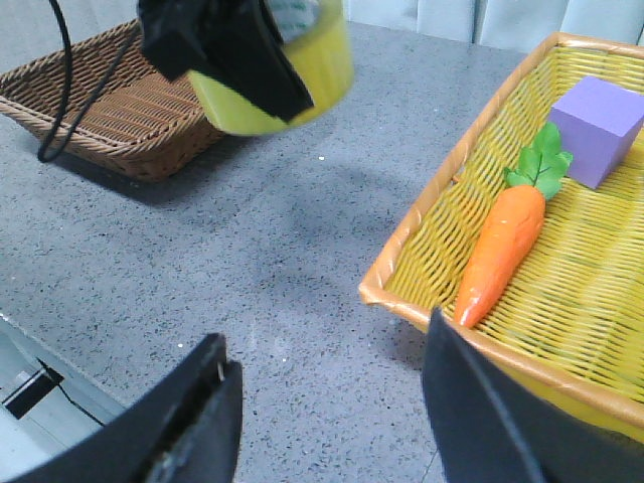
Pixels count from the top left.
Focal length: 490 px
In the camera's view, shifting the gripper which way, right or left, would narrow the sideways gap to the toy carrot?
Right
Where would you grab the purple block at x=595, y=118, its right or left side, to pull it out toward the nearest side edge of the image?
Right
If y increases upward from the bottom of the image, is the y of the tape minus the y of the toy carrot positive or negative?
Positive
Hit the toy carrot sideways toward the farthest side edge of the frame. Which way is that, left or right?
Left
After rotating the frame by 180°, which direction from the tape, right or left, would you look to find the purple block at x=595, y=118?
Left
